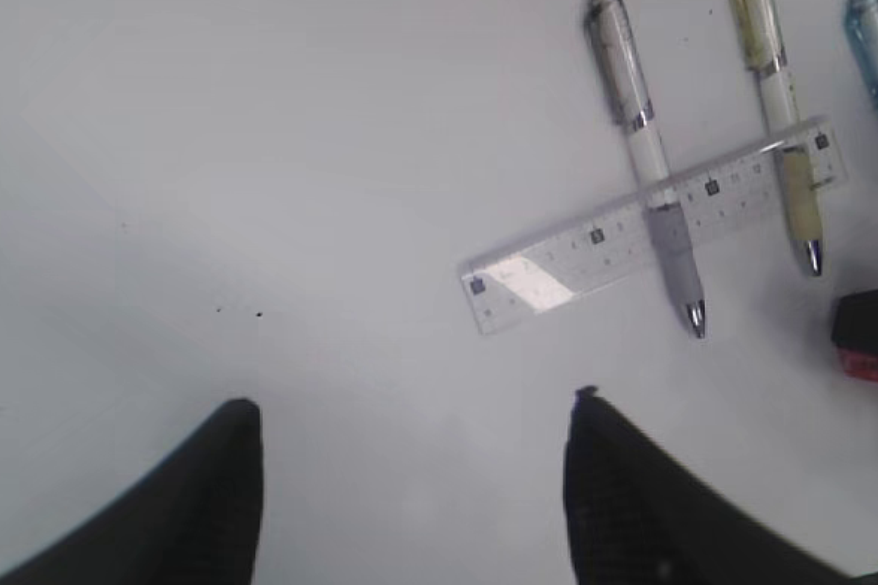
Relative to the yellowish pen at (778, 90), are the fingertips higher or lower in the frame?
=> Lower.
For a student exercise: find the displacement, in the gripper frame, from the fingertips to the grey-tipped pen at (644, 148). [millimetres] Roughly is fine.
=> 87 mm to the right, 11 mm up, 173 mm forward.
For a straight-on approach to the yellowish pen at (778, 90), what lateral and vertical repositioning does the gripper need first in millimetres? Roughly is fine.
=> 146 mm to the right, 29 mm up.
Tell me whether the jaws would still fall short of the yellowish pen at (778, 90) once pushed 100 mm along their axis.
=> Yes.
